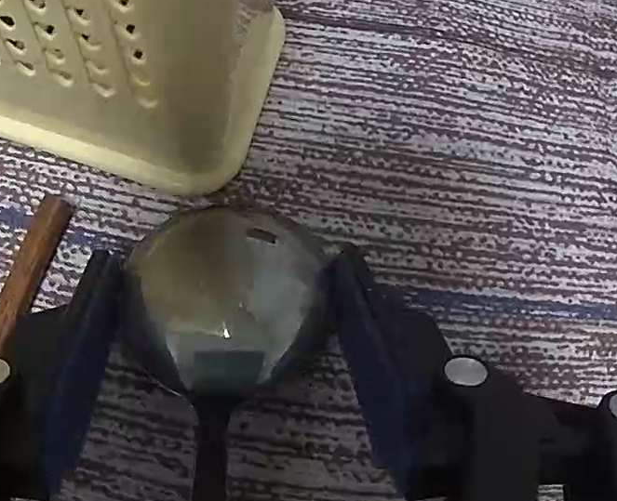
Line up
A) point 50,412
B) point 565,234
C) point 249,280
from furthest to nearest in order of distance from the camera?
point 565,234, point 249,280, point 50,412

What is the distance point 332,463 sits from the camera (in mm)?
122

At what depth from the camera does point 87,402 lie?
0.091 meters

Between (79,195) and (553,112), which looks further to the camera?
(553,112)

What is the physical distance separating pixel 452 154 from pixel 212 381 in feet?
0.277

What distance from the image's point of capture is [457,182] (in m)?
0.145

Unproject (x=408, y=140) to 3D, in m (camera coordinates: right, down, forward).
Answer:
(0.026, -0.028, 0.147)

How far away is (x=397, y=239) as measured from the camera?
13.9 centimetres

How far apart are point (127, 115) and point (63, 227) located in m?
0.037

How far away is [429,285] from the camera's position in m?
0.137

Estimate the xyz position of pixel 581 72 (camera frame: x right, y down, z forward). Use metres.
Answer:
(0.088, -0.050, 0.160)

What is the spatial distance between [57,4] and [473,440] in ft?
0.292

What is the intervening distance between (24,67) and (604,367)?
0.508 feet

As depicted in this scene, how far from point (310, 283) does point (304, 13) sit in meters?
0.084

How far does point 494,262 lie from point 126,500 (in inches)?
4.05

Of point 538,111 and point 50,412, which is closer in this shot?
point 50,412

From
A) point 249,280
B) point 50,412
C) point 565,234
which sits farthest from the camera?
point 565,234

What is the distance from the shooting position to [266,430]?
0.404 feet

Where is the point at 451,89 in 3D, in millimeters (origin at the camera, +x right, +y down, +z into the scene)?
(41, -43, 152)

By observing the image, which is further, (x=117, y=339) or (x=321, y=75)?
(x=321, y=75)

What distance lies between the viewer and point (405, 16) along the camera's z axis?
0.519ft

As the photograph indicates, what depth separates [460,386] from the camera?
0.084m

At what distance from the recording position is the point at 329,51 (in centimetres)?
15.3
